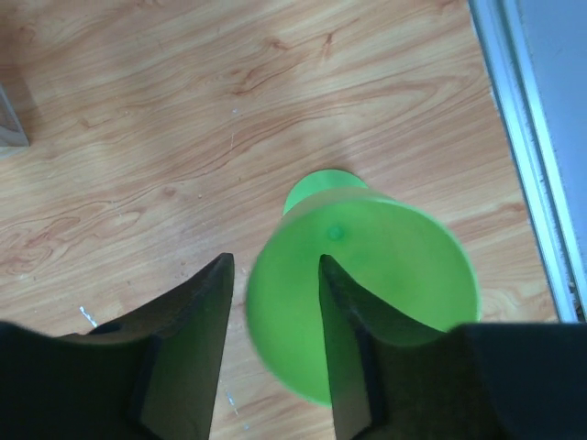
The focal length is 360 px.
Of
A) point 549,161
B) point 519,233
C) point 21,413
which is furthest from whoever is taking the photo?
point 549,161

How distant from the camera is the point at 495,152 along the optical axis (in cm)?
27.6

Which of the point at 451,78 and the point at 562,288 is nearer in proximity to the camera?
the point at 451,78

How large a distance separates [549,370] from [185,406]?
7.2 cm

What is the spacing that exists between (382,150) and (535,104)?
15.0cm

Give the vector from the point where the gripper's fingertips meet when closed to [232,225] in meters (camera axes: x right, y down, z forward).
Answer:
(-0.041, -0.014, 0.143)

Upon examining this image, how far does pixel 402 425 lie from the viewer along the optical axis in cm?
4.8

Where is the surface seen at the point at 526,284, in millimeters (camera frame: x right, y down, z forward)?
(198, 56, 296)

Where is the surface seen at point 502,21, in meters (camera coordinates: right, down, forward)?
(0.181, -0.168, 0.302)

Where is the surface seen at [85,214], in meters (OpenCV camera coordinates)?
(-0.170, -0.003, 0.293)

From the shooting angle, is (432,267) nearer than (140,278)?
Yes

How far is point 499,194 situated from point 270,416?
0.28 metres

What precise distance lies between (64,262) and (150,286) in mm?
76

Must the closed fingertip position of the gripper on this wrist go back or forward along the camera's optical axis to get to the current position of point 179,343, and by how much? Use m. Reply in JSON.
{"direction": "back", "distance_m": 0.076}

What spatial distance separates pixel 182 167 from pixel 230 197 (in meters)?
0.04

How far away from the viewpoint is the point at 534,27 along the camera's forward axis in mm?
285

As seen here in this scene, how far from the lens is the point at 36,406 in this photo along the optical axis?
3.7cm

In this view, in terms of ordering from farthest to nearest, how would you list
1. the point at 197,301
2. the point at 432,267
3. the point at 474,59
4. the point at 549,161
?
the point at 549,161
the point at 474,59
the point at 432,267
the point at 197,301

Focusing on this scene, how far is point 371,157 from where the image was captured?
0.28m

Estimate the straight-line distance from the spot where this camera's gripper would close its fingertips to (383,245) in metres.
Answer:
0.06

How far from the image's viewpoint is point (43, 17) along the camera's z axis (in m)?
0.27

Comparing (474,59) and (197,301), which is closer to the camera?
(197,301)

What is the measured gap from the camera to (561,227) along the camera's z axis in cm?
32.5

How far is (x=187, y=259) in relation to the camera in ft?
0.98

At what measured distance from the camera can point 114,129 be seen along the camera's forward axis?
0.28m

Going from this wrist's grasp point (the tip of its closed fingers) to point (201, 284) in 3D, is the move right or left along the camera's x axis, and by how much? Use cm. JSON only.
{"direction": "left", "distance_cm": 2.0}

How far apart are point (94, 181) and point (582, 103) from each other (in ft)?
1.26
